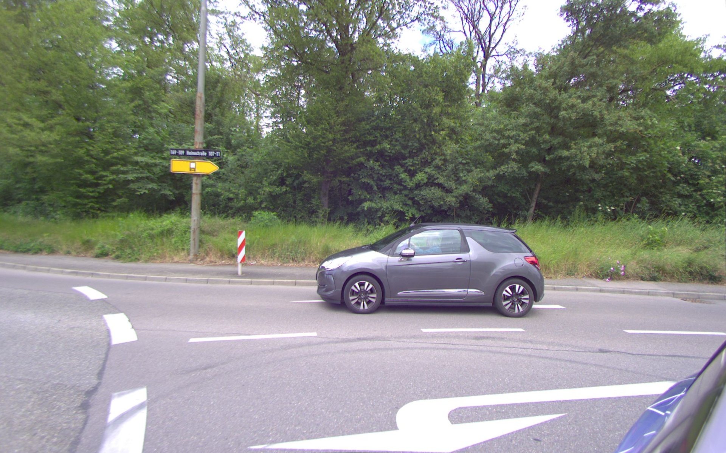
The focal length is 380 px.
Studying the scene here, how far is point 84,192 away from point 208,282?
30.0 feet

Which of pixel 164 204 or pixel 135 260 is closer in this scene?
pixel 135 260

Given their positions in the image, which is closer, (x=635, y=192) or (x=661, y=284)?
(x=661, y=284)

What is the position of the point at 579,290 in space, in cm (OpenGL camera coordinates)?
(501, -148, -850)

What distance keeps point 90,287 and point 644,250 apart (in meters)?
12.8

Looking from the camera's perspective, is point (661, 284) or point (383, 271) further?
point (661, 284)

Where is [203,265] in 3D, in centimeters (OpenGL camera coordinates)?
(-418, -111, -1013)

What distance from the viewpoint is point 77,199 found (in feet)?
45.6

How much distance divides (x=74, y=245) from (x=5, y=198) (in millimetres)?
12809

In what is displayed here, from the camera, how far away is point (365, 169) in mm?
14412

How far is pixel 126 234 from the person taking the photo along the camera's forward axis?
1147cm

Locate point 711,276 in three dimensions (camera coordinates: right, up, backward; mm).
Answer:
(8768, -1303, -9304)

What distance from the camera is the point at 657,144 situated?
1234 centimetres

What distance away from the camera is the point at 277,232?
11394 mm

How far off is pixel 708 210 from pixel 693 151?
2472mm

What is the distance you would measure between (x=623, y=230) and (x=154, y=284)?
41.7ft

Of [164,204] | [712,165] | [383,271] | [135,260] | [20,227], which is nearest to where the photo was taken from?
[383,271]

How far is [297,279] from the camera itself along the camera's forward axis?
28.0 ft

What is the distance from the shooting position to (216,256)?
427 inches

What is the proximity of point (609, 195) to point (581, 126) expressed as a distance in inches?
108

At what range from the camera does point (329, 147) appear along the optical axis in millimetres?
13481

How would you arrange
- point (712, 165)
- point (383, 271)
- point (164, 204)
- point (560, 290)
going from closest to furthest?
point (383, 271) → point (560, 290) → point (712, 165) → point (164, 204)

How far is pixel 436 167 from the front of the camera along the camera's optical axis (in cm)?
1399
